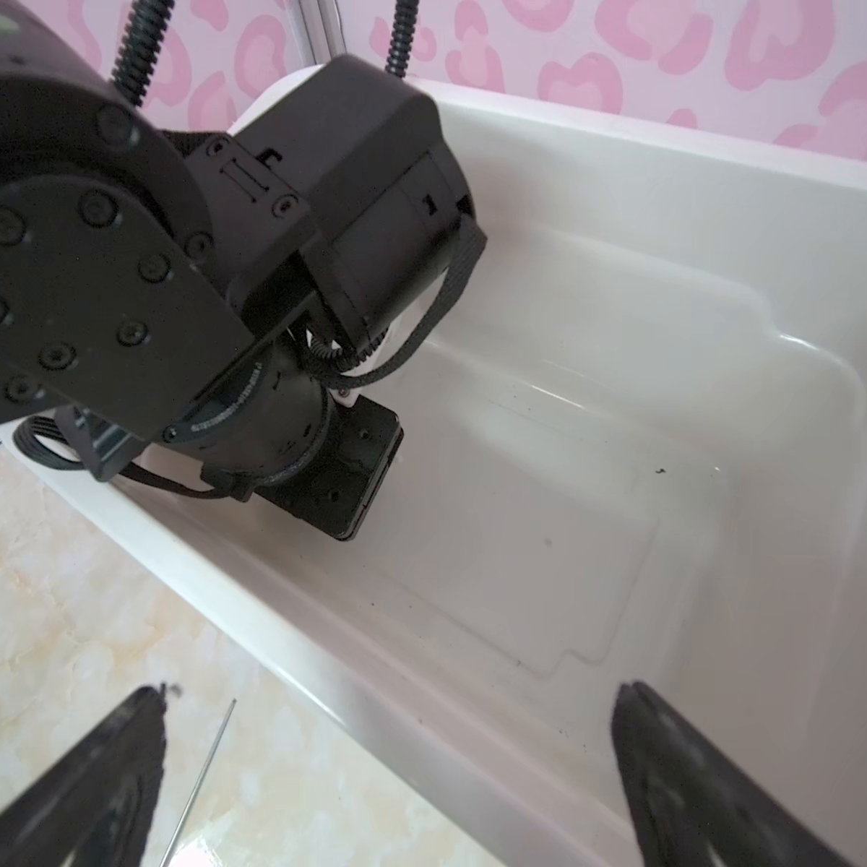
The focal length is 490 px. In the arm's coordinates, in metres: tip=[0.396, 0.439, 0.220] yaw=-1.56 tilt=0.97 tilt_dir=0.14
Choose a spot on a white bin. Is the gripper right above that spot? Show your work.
White bin: at (735, 482)
Where the gripper would land: (408, 712)
Gap right in the picture ≈ 0.173 m
Gap up in the picture ≈ 0.109 m
Picture right, in the arm's axes = (cos(yaw), sin(yaw)) = (cos(-1.56), sin(-1.56)) = (0.011, -1.000)
Picture up, in the arm's axes = (-sin(yaw), cos(yaw)) = (1.000, 0.011)
Move = gap right · picture right + gap up · picture up = 0.173 · (0.011, -1.000) + 0.109 · (1.000, 0.011) = (0.111, -0.172) m
Target = tip + move = (0.396, 0.439) + (0.111, -0.172) = (0.507, 0.267) m
Distance to move = √(0.111² + (-0.172)²) = 0.205 m
Lined up (within 0.02 m)? 0.205 ≥ 0.02, so no
